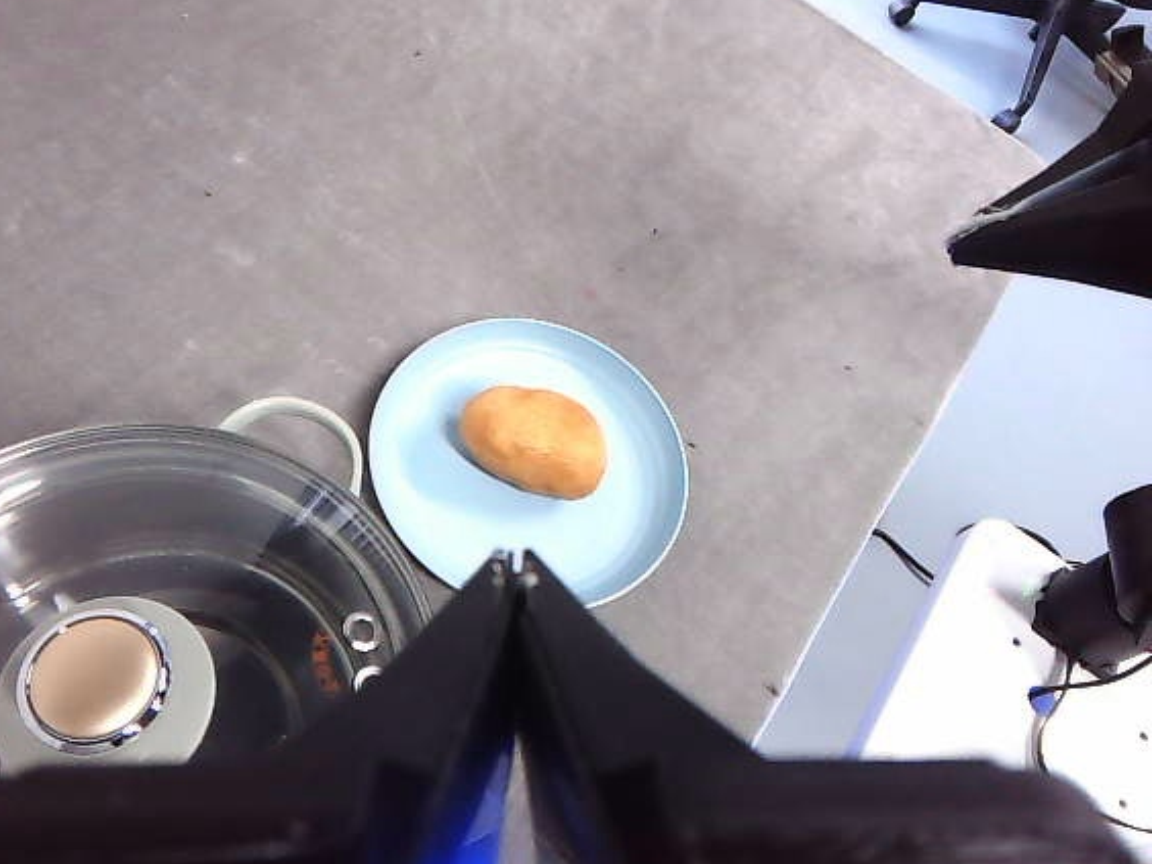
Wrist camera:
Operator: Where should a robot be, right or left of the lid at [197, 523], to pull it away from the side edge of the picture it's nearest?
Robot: right
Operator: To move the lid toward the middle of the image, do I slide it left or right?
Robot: right
